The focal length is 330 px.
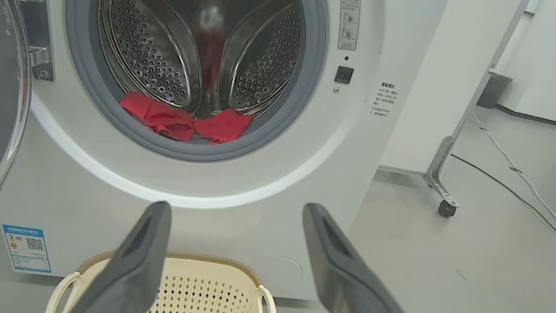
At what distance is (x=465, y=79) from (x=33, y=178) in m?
1.24

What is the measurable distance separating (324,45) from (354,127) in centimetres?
12.3

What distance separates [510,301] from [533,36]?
311.5 cm

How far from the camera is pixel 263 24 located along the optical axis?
2.455 ft

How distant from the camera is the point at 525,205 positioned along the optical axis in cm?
148.0

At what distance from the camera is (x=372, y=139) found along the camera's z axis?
1.658 ft

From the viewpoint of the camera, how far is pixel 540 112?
3.40 metres

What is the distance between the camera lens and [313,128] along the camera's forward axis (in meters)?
0.49

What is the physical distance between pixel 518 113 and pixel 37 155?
3989 mm

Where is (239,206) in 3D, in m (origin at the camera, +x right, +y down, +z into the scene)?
(-0.063, 0.083, 0.537)

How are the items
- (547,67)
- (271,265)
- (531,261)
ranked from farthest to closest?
(547,67)
(531,261)
(271,265)

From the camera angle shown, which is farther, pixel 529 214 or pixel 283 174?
pixel 529 214

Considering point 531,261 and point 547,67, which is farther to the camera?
point 547,67

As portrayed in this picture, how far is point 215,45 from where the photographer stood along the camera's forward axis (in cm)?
76.8

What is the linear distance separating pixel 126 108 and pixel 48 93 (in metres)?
0.10

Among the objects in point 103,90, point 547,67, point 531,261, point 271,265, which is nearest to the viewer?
point 103,90

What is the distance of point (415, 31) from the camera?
1.450ft

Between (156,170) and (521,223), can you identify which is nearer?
(156,170)

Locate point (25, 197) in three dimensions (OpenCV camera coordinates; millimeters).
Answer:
(-399, 63, 478)

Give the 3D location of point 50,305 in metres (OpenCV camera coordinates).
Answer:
(-0.340, 0.223, 0.444)

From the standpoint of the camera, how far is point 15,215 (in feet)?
1.61

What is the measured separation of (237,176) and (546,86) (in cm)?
382.8

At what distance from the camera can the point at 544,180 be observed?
1.85 meters
